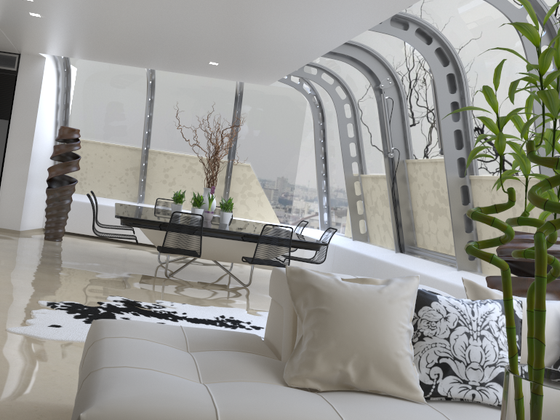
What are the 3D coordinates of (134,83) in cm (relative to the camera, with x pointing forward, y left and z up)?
(1119, 255, 223)

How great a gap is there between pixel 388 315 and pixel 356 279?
258 mm

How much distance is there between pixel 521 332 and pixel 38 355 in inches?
113

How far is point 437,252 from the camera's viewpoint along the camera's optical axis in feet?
25.3

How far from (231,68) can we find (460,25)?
3.64 metres

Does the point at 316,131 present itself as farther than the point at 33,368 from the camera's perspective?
Yes

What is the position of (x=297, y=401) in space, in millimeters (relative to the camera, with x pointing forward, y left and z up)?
(2408, -65, -704)

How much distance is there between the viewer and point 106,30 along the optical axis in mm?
7631

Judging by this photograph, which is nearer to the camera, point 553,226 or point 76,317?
point 553,226

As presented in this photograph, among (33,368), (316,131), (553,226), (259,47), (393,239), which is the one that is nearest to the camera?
(553,226)

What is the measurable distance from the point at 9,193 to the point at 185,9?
5.62 m

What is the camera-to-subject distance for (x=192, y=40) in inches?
297

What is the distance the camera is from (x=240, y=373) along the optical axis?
268cm

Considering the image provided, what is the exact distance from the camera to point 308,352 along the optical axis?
2675 millimetres

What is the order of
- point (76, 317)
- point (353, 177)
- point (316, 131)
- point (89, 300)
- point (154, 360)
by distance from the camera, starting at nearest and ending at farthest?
point (154, 360) < point (76, 317) < point (89, 300) < point (353, 177) < point (316, 131)

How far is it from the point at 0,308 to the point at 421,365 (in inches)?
146

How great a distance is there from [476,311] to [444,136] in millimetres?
4197

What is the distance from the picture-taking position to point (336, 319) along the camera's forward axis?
8.85 ft

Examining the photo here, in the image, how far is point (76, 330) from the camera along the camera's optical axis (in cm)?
479

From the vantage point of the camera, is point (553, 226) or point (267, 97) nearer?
point (553, 226)

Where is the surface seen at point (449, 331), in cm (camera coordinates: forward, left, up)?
(280, -72, -52)

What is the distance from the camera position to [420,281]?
715cm

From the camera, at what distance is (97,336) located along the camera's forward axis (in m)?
2.98
